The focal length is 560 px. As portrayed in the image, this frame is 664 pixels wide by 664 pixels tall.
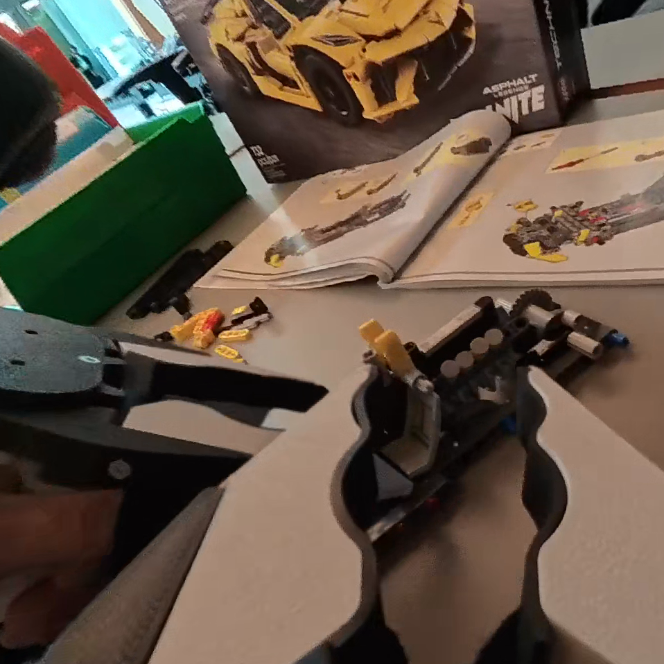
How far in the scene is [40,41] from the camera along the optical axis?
1.53 metres

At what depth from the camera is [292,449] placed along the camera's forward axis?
10.4cm

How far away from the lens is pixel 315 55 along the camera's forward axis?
0.58 metres

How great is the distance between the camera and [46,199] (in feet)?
2.69

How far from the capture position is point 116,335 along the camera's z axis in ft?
0.82

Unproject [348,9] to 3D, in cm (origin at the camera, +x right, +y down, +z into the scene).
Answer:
(2.6, -26.1, 53.4)

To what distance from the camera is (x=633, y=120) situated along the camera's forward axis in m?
0.40

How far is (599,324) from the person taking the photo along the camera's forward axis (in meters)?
0.24

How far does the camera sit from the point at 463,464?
230mm

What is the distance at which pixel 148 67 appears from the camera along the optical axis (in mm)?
1808
